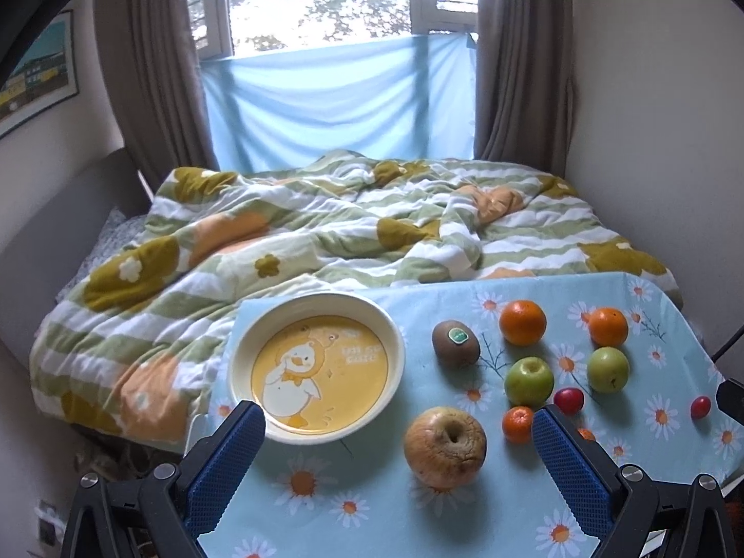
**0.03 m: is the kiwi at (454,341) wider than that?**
Yep.

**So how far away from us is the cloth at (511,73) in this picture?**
Around 1.006 m.

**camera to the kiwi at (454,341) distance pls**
Around 0.336 m.

